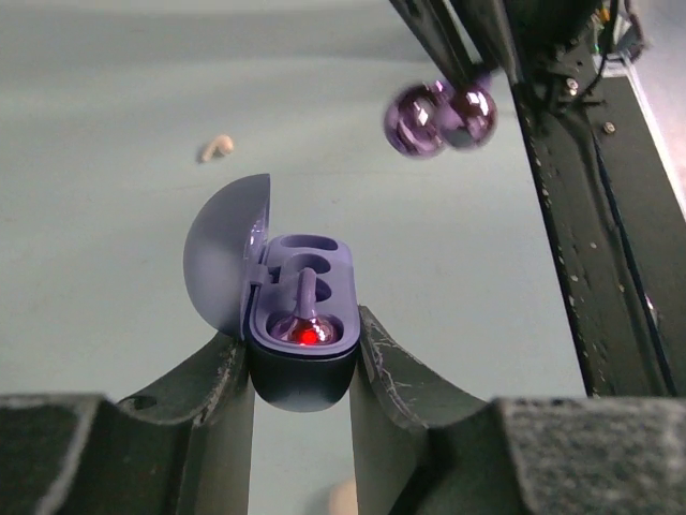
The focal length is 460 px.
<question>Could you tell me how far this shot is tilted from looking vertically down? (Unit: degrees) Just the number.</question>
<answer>24</answer>
